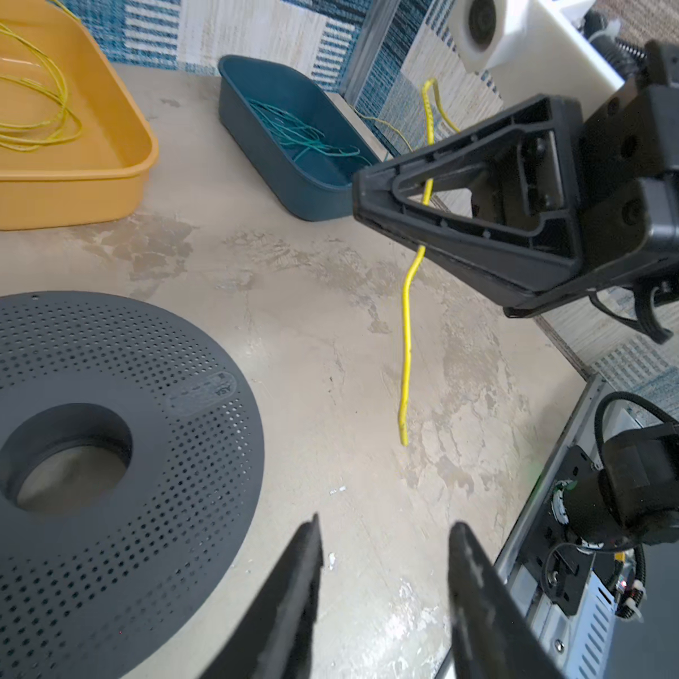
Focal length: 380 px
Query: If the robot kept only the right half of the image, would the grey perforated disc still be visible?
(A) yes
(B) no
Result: B
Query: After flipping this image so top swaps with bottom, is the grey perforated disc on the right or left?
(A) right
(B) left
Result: B
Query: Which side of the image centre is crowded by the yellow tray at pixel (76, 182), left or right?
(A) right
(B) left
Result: B
